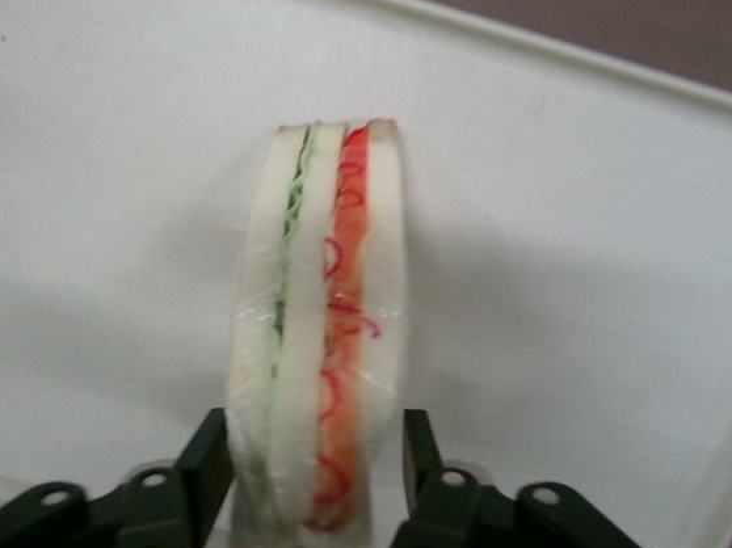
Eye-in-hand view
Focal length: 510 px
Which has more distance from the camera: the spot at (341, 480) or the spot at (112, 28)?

spot at (112, 28)

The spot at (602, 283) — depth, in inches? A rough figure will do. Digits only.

8

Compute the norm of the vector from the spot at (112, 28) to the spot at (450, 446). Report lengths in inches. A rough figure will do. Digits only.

9

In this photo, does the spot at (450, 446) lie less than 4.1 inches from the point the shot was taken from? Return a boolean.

false

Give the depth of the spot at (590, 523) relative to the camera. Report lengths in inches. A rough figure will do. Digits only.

4

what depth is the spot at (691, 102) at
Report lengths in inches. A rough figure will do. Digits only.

8

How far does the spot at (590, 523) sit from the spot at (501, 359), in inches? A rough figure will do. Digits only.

5

